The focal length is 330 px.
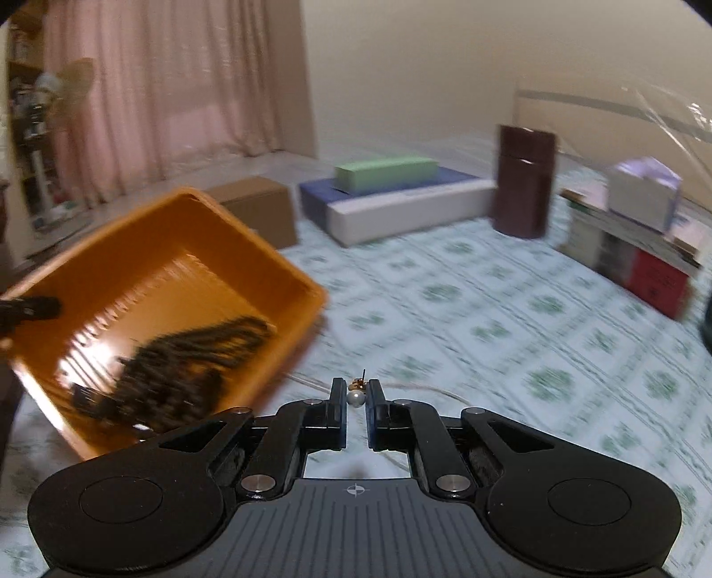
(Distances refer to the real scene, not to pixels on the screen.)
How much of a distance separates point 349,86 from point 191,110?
999 millimetres

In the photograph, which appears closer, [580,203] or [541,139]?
[580,203]

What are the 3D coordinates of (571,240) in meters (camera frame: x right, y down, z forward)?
(0.336, -0.103, 0.429)

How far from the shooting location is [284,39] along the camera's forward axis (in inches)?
46.07

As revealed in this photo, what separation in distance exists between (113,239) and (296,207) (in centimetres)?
49.0

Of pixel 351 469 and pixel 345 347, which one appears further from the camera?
pixel 345 347

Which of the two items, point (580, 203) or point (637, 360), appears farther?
point (580, 203)

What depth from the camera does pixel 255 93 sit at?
1542 mm

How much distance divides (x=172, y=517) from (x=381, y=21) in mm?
1612

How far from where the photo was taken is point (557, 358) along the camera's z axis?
0.28 m

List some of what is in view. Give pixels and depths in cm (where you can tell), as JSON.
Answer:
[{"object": "pearl earring", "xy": [356, 397]}, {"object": "beads", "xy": [187, 356], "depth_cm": 26.4}, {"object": "tray", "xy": [187, 249], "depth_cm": 34.6}]

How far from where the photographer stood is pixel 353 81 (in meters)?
1.15

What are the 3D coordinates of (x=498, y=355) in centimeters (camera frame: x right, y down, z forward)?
(13.5, 4.6, 28.9)

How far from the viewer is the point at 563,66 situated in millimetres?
1125

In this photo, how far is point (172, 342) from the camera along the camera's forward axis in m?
0.27

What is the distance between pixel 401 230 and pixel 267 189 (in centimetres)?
22.4

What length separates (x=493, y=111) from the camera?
147.0cm

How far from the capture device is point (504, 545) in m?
0.04
